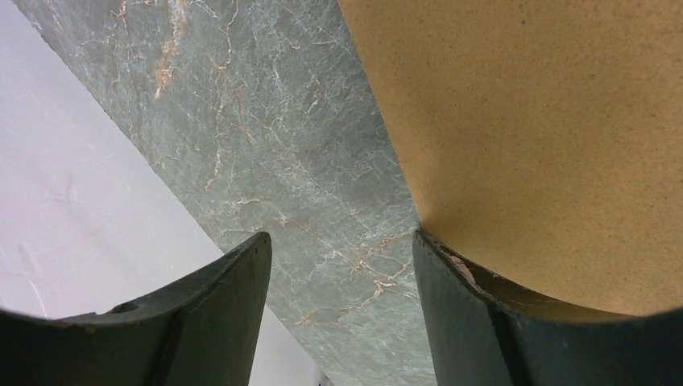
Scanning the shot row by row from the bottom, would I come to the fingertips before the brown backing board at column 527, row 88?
Yes.
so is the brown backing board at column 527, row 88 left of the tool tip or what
No.
